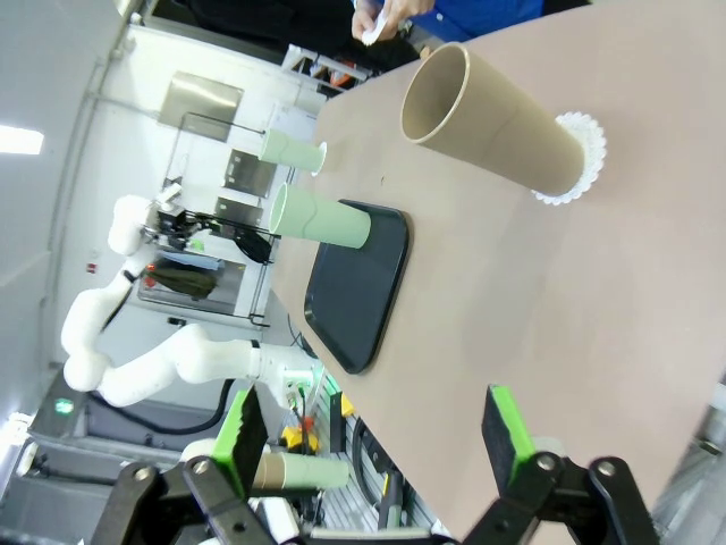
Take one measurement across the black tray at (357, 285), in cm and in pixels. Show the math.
True span ≈ 26.5 cm
Opposite edges: (332, 354), (377, 206)
Apparent span = √((377 - 332)² + (354 - 206)²) = 155 px
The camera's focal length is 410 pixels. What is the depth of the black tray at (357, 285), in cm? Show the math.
Distance = focal length × true span / apparent span = 410 × 26.5 / 155 = 70.1 cm
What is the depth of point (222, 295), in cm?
433.6
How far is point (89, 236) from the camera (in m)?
3.563
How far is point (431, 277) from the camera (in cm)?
51.6
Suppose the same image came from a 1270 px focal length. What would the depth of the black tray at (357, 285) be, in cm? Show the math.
Distance = focal length × true span / apparent span = 1270 × 26.5 / 155 = 217.1 cm
